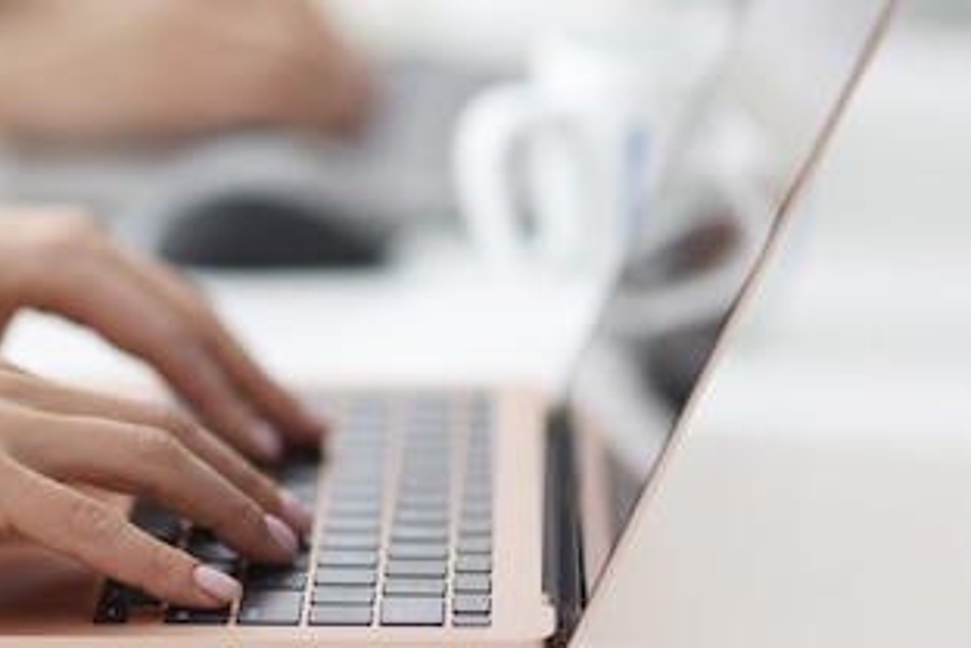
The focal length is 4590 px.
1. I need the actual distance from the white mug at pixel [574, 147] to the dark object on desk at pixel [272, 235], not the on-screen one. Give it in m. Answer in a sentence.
The distance of the white mug at pixel [574, 147] from the dark object on desk at pixel [272, 235] is about 0.14 metres.
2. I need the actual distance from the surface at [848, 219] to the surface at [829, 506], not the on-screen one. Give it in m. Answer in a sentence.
The distance of the surface at [848, 219] from the surface at [829, 506] is about 0.49 metres.
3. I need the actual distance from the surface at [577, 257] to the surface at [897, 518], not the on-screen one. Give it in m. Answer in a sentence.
The distance of the surface at [577, 257] from the surface at [897, 518] is about 0.40 metres.
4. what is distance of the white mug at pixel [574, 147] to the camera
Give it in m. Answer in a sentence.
Seen from the camera, the white mug at pixel [574, 147] lies at a depth of 1.94 metres.
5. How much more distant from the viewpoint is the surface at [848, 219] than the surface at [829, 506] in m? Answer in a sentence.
Measured from the camera, the surface at [848, 219] sits behind the surface at [829, 506] by 0.47 metres.
